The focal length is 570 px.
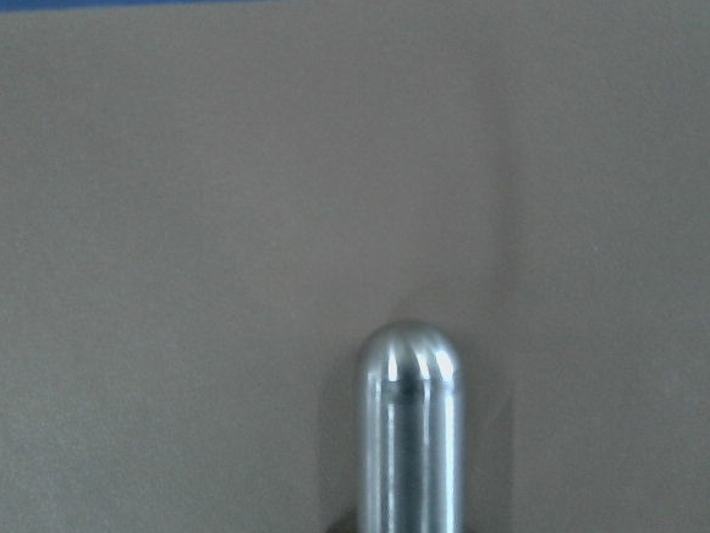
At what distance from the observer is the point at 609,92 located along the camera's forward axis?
0.401 ft

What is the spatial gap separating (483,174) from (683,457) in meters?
0.088

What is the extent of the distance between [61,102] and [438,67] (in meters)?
0.084

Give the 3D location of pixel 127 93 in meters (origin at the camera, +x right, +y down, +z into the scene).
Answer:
(-0.051, -0.038, 0.127)

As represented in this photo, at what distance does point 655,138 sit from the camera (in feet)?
0.407

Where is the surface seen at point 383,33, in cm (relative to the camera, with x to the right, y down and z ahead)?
(0.6, -5.0, 12.2)

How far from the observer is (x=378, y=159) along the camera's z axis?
5.03 inches

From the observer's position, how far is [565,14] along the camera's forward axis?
0.119 meters

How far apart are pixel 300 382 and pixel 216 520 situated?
0.046 meters

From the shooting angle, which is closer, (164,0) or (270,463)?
(164,0)

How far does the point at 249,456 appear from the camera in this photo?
146 millimetres

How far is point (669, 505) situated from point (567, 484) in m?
0.027

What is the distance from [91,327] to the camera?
0.140 m

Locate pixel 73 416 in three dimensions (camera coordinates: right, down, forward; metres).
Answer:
(-0.072, 0.038, 0.146)

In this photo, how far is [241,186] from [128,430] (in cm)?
7.0

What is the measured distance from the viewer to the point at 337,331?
138 millimetres

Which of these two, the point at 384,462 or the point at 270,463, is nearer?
the point at 384,462

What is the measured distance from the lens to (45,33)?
0.409 feet

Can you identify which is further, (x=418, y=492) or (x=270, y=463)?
(x=270, y=463)

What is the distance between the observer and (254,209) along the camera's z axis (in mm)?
132

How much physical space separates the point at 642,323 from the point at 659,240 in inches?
0.79
